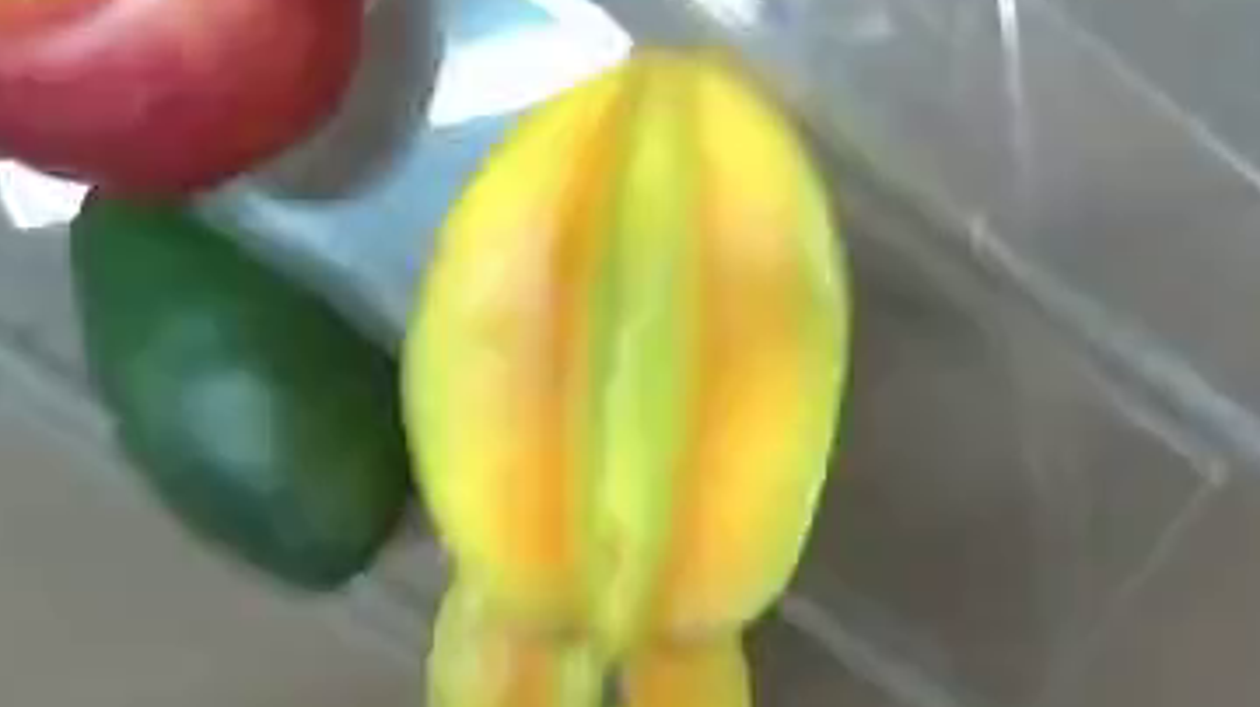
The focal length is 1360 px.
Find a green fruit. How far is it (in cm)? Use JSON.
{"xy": [257, 411], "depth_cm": 27.2}
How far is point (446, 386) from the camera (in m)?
0.224
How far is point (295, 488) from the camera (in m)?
0.277
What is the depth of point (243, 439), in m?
0.272
